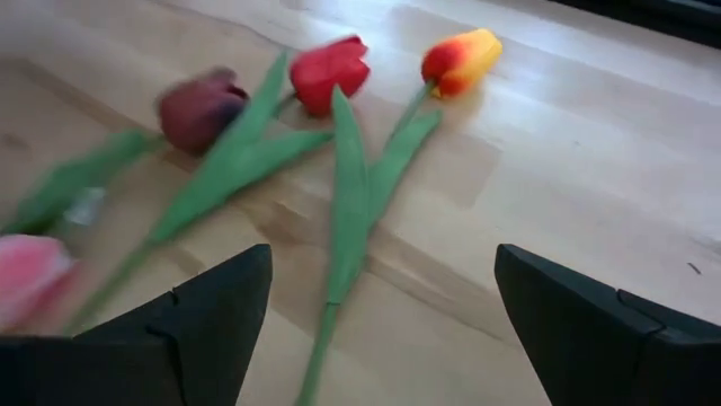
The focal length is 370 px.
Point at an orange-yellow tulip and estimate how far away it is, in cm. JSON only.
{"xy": [464, 55], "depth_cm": 20.2}
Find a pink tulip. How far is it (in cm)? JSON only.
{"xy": [36, 261], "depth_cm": 15.3}
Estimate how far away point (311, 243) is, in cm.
17.6
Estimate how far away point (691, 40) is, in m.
0.234
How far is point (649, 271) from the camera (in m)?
0.164
